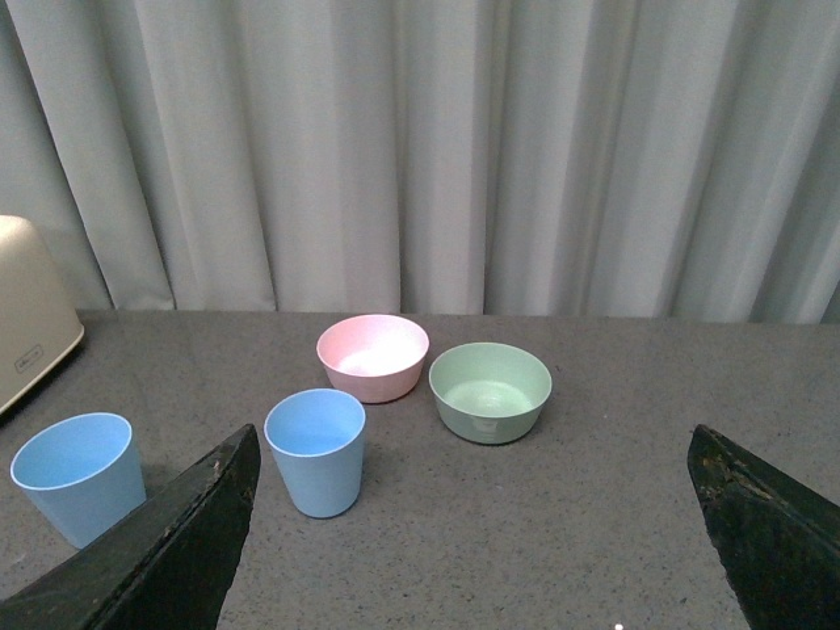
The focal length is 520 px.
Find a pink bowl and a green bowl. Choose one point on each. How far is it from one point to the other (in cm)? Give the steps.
Pink bowl: pixel (372, 355), depth ≈ 60.9 cm
Green bowl: pixel (491, 387), depth ≈ 55.5 cm
Gap in the image plane ≈ 13.5 cm
Depth gap = 60.9 − 55.5 = 5.4 cm
Straight-line distance = √(gap in the image plane² + depth gap²) = √(13.5² + 5.4²) = 14.5 cm
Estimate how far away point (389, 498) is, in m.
0.44
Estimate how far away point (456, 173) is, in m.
0.61
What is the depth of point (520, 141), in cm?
62.8
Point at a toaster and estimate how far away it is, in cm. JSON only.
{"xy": [42, 328], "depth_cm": 56.4}
